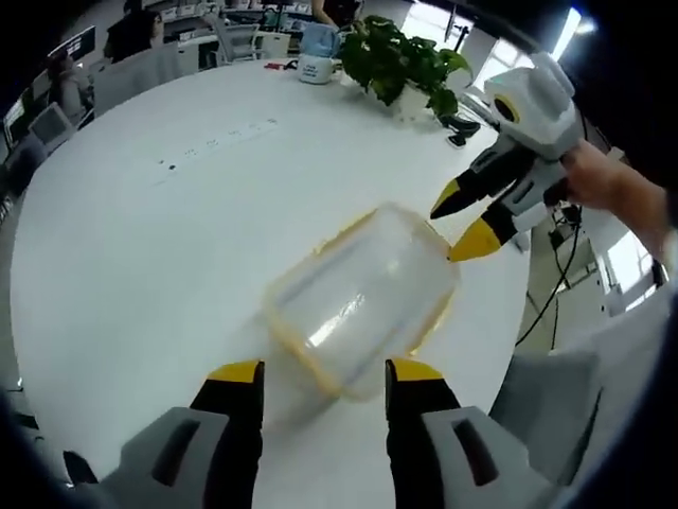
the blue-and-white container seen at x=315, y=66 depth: 49.5 cm.
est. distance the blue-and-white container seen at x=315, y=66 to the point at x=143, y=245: 66.0 cm.
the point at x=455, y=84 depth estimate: 282.7 cm.
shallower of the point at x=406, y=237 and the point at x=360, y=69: The point at x=406, y=237.
